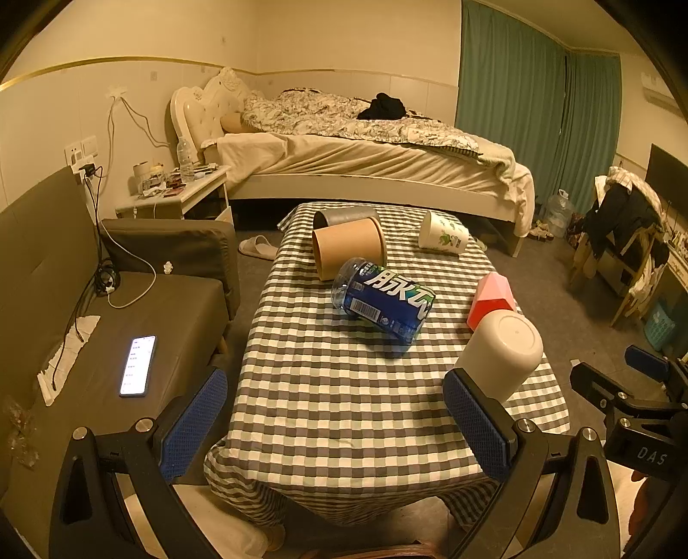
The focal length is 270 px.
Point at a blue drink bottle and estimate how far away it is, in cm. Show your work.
Location: (383, 299)
Opposite edges: (335, 277), (423, 322)
Size in the image = √((423 − 335)² + (322 − 277)²) = 99 px
True size ≈ 10.7 cm
Depth = focal length × true size ÷ size in the image = 270 × 10.7 ÷ 99 = 29.2 cm
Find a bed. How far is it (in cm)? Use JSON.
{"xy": [366, 159], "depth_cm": 118.2}
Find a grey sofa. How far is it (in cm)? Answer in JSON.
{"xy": [129, 310], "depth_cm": 57.2}
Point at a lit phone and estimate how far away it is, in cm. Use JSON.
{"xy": [139, 364], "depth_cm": 44.6}
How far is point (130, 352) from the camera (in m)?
0.467
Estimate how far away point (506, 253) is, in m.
1.486
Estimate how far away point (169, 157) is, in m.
1.078
